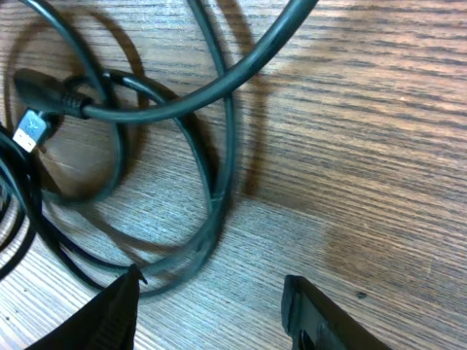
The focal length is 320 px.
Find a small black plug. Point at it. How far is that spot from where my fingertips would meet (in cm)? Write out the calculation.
Where the fingertips would meet: pixel (214, 290), depth: about 9.5 cm
Small black plug: pixel (44, 92), depth: about 12.9 cm
Ahead = object depth - fingertip depth = 12.9 - 9.5 = 3.4 cm
Right of the fingertips: about -7.0 cm
Down from the fingertips: about -6.8 cm
Straight-line distance = sqrt(ahead^2 + right^2 + down^2) = sqrt(3.4^2 + (-7.0)^2 + (-6.8)^2) = 10.3 cm
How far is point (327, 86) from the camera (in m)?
0.089
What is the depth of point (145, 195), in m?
0.141
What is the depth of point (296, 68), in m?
0.092
